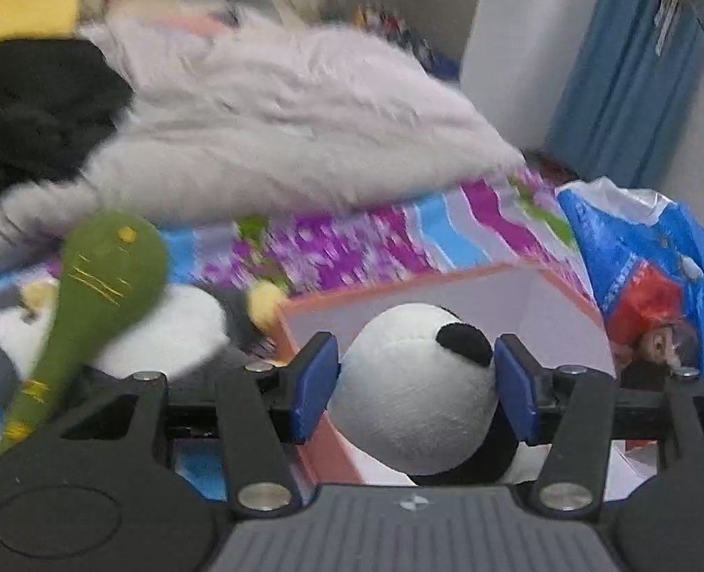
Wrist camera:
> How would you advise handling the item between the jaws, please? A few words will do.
Gently, with a light squeeze
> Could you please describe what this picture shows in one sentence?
A gripper holds a black and white panda plush over an open box with pinkish edges, with other soft toys and a bed with a colourful sheet and rumpled white bedding behind it.
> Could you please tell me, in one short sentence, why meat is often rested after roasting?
Resting helps the meat keep its juices when it is cut.
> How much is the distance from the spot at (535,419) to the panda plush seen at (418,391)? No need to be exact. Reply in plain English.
I get 0.05 metres.
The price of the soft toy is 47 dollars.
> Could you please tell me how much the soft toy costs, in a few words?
47 dollars
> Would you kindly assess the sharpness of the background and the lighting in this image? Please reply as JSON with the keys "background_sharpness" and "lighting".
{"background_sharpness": "blurry", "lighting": "somewhat dim indoor light"}
